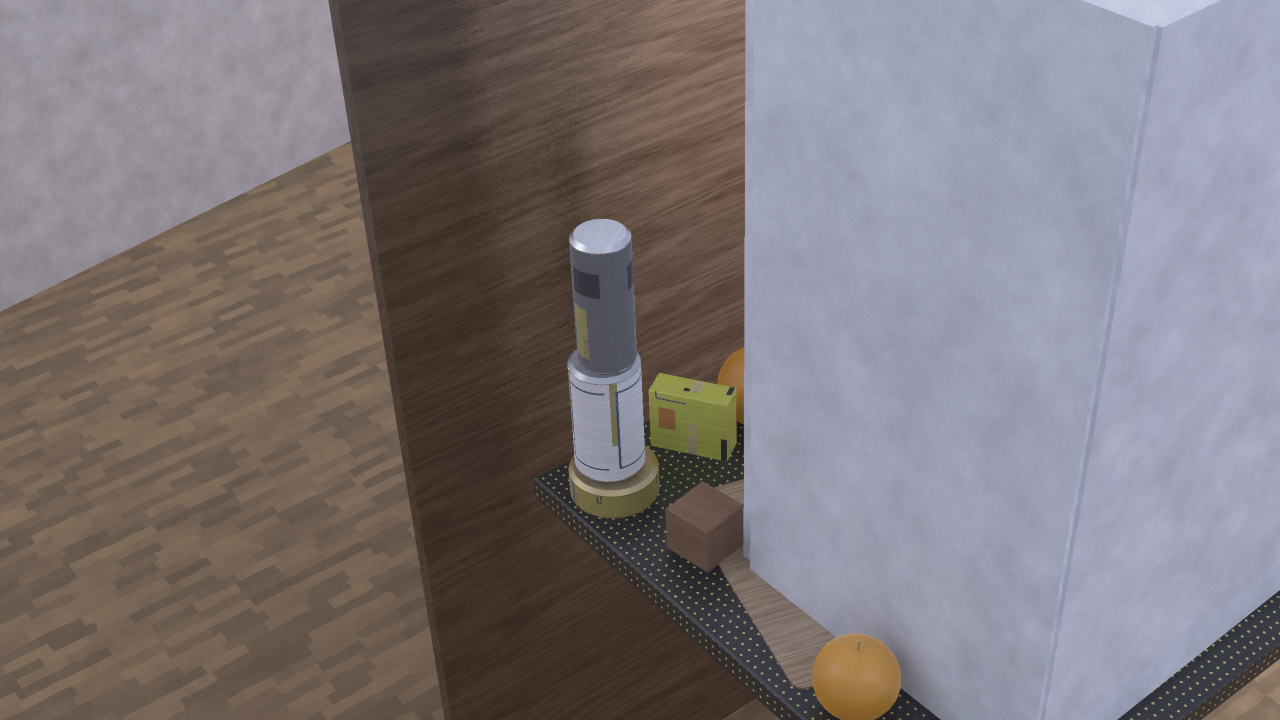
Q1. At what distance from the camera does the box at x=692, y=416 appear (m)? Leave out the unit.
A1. 1.55

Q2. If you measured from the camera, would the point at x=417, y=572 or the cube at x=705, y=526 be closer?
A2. cube at x=705, y=526

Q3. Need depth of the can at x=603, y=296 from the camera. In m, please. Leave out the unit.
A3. 1.37

